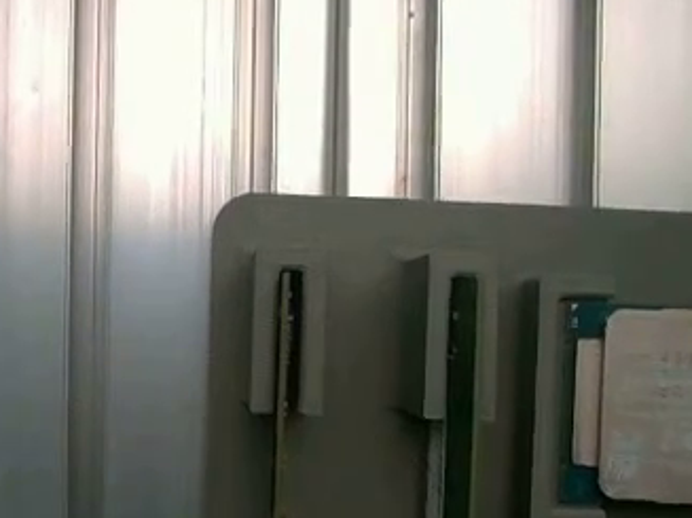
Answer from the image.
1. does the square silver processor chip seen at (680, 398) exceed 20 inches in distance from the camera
no
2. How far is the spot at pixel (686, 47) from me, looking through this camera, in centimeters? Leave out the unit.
22.4
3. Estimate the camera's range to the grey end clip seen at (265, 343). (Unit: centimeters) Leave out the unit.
17.4
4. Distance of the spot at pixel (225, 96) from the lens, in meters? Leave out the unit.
0.204
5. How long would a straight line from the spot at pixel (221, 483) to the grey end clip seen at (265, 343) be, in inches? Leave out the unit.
1.6
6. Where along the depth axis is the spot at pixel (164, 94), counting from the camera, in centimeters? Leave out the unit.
20.2
